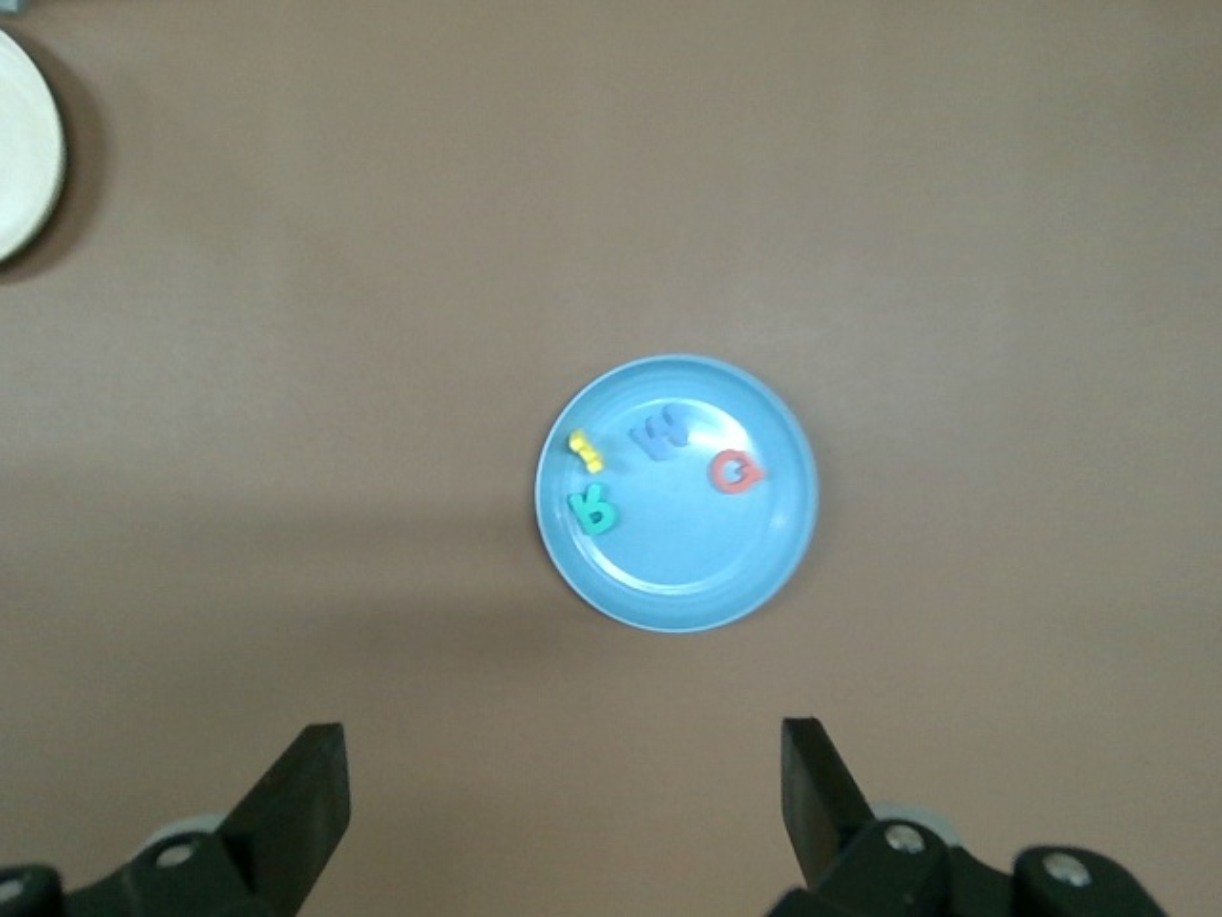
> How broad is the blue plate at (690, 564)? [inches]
approx. 7.9 in
